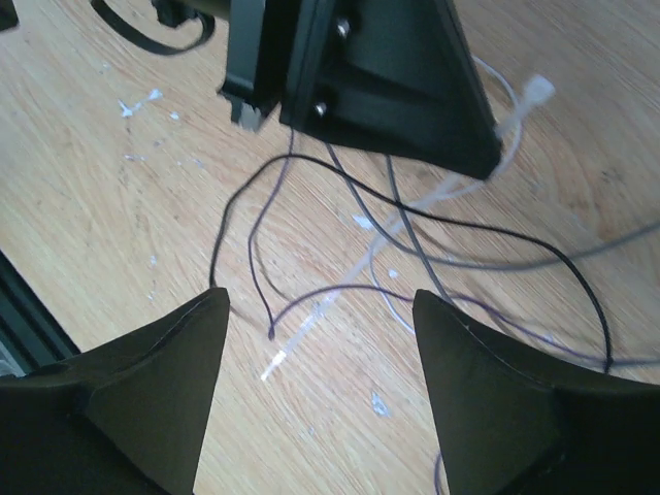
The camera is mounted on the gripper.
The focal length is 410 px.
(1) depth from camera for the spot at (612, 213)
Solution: Close to 20.6 centimetres.
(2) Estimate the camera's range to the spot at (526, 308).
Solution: 22.3 centimetres from the camera.
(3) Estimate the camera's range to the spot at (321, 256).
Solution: 25.9 centimetres.
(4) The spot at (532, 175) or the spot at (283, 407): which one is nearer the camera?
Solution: Going with the spot at (532, 175).
